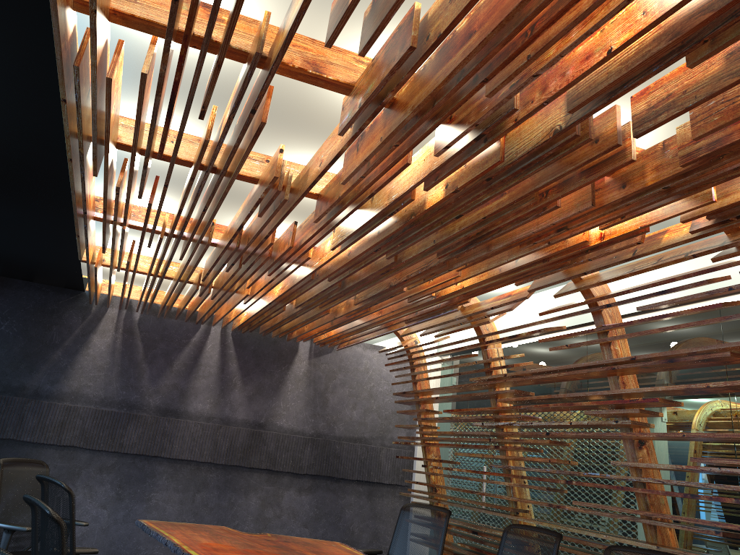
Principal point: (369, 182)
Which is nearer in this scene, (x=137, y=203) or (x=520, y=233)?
(x=520, y=233)

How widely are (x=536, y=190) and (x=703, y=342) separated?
2995mm

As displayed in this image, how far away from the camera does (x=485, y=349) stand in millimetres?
6157

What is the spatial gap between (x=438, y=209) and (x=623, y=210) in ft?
3.35

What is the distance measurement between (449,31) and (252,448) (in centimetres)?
729

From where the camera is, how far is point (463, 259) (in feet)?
15.1

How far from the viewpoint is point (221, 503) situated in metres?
7.78

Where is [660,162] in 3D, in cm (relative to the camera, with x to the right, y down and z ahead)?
(143, -10, 311)

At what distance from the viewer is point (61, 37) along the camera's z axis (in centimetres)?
256

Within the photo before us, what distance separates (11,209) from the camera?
5082 mm

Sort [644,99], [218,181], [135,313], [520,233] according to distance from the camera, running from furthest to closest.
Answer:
[135,313] > [520,233] > [218,181] > [644,99]

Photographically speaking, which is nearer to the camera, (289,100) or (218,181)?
(218,181)

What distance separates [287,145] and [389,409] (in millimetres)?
5610

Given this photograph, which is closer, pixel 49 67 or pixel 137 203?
pixel 49 67

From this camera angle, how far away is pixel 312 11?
322cm

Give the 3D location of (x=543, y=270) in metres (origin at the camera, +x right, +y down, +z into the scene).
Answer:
(1.26, 0.64, 4.59)

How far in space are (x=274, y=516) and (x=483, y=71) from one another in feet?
24.1

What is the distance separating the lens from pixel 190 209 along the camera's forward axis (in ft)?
13.9

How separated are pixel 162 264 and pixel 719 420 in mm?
5420

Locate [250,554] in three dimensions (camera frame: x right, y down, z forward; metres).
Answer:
(-0.86, 2.68, 4.56)

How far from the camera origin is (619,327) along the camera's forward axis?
14.2 ft

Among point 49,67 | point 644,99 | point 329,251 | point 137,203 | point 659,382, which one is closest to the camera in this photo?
point 644,99

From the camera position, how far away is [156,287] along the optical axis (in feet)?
22.7
